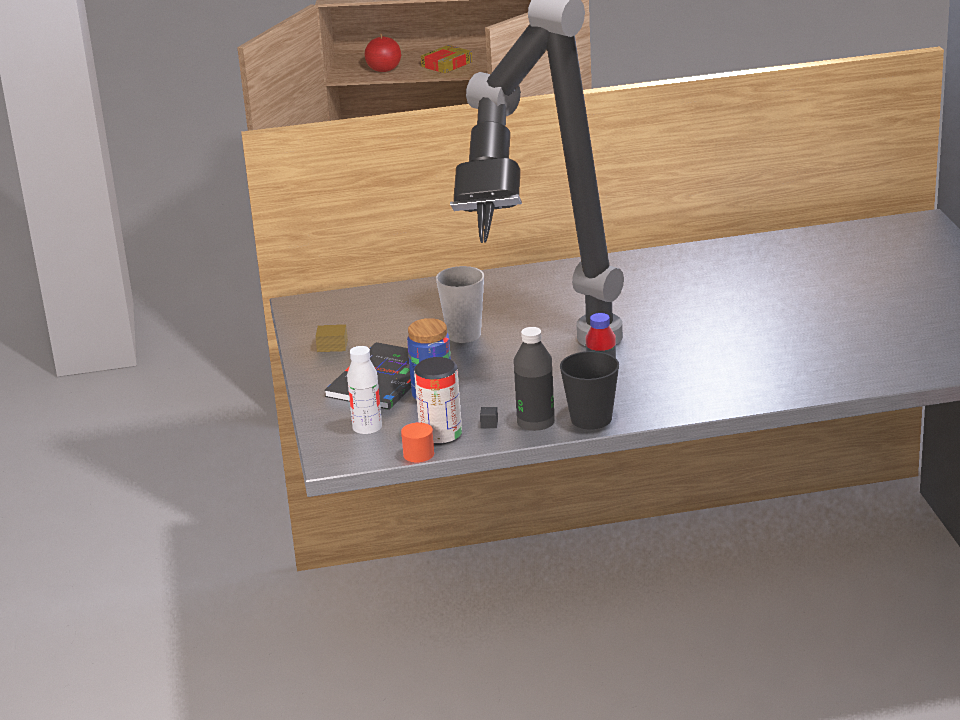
The camera is separated from pixel (x=590, y=249) by 3.1 m.
The cylinder at pixel (x=417, y=442) sits 2.9 m from the camera.
Seen from the camera, the can at pixel (x=439, y=398) lies at a depth of 2.9 m.
Between pixel (x=161, y=601) and pixel (x=503, y=75), the distance is 1.4 m.
Between the can at pixel (x=439, y=398) and the block at pixel (x=489, y=417), the distance is 0.1 m.
Of the two, the block at pixel (x=489, y=417) and pixel (x=161, y=601), the farther is pixel (x=161, y=601).
Comparing how far pixel (x=347, y=617) and pixel (x=602, y=347) are from the camera, the nearer is pixel (x=602, y=347).
